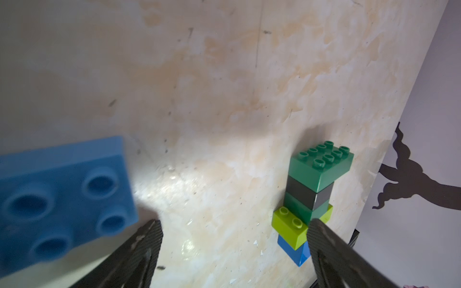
<question>Are the gripper fingertips closer than 20cm to the light blue brick?
A. Yes
B. No</question>
<answer>A</answer>
